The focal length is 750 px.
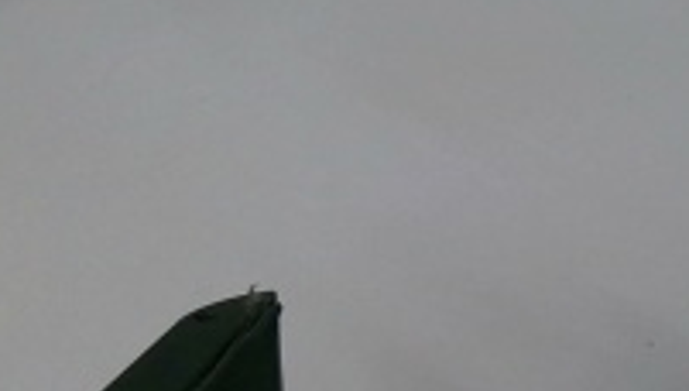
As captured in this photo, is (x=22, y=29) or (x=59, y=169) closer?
(x=59, y=169)

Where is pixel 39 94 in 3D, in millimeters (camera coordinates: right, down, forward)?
(-115, -38, 319)

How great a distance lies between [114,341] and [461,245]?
103mm

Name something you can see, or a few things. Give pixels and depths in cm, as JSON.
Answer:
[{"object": "bare white tabletop", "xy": [522, 90], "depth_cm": 26.3}]

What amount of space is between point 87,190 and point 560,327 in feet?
0.550

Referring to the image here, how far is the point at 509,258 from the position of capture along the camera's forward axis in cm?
21.2

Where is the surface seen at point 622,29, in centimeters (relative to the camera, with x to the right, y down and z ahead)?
(10.5, -6.3, 27.7)

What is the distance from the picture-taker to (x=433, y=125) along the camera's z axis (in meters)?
0.260

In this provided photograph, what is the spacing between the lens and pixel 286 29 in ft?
1.047

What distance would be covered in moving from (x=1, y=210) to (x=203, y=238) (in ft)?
0.249

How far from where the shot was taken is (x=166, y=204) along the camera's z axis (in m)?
0.259

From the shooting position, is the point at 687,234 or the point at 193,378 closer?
the point at 193,378

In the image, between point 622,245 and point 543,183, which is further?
point 543,183

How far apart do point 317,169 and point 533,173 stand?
0.235 feet

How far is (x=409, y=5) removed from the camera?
31.5 cm

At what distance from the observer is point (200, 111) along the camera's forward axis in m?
0.292

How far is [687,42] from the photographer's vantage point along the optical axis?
0.868ft

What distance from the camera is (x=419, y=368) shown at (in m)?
0.193
